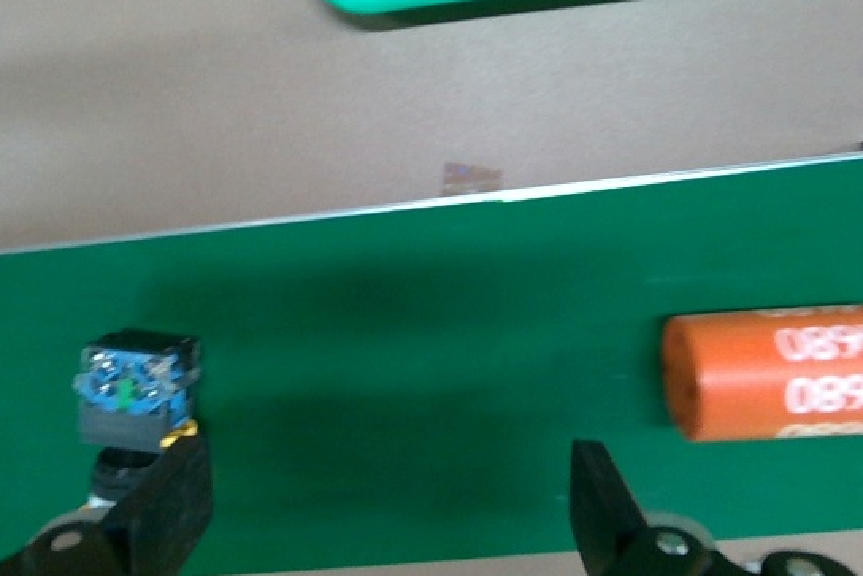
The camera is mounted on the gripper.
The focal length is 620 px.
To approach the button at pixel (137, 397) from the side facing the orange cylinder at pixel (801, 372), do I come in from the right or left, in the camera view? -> right
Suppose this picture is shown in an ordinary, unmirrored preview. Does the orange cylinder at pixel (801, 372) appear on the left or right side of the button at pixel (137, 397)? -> right
